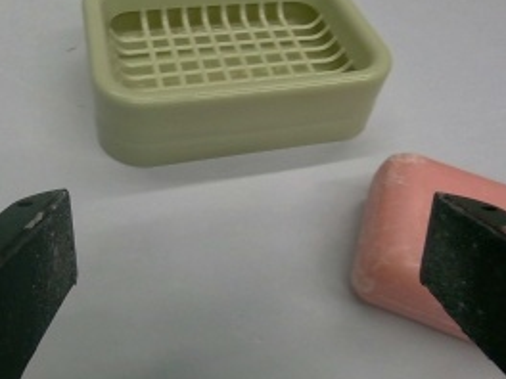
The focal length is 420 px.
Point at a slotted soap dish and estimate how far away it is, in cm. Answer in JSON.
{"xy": [238, 58], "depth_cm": 18.6}
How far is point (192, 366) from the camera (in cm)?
12.6
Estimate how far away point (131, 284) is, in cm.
13.9
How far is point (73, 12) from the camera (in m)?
0.223
